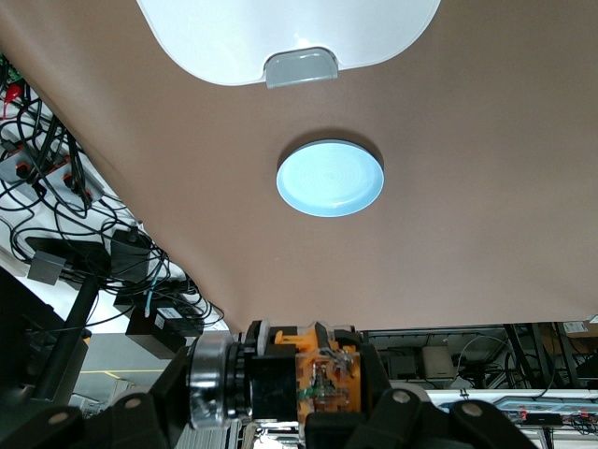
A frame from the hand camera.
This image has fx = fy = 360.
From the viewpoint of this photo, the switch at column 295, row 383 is 13.0 cm away.
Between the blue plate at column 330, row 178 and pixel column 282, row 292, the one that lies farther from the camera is pixel column 282, row 292.
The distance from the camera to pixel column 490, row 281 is 94.0 cm.
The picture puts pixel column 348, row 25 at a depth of 29.4 cm.
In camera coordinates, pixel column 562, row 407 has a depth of 183.6 cm.
